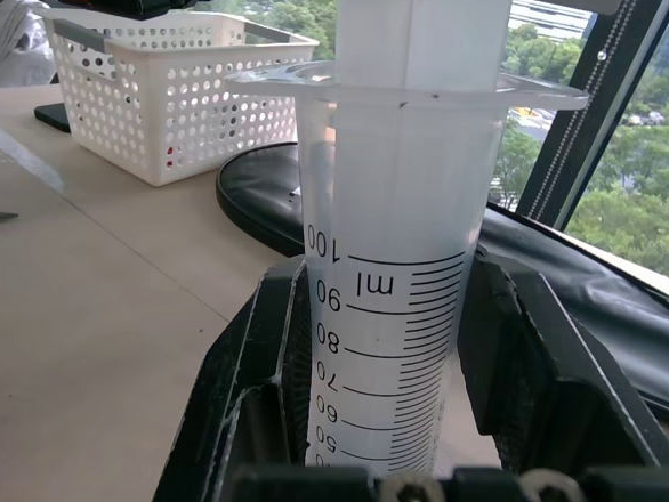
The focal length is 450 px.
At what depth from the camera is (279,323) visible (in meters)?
0.07

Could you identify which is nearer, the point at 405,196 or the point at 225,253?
the point at 405,196

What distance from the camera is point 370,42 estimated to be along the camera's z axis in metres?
0.07

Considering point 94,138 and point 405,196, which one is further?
point 94,138

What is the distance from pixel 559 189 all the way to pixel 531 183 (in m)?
0.05

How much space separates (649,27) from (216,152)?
1.818 feet

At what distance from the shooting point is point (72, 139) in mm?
495

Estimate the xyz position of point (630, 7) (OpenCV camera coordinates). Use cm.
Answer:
(37.0, -30.5, 55.1)

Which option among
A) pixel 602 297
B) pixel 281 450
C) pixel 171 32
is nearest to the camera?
pixel 281 450

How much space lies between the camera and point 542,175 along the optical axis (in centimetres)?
69.5

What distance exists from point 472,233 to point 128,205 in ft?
1.25

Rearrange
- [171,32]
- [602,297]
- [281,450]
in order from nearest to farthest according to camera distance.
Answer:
1. [281,450]
2. [602,297]
3. [171,32]

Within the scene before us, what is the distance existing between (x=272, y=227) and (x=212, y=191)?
106 millimetres

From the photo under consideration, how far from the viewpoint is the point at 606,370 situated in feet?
0.20

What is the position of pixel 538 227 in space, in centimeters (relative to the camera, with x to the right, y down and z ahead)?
(20.3, -2.3, 44.5)

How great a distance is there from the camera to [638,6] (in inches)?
21.39

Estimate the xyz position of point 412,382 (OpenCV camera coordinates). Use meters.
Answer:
(0.016, 0.027, 0.091)

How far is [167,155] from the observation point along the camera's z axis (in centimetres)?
41.0

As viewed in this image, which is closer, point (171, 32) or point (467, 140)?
point (467, 140)

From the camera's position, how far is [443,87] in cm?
6.9

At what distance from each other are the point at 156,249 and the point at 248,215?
77 mm

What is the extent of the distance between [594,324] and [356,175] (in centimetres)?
32.1

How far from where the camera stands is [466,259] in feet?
0.27
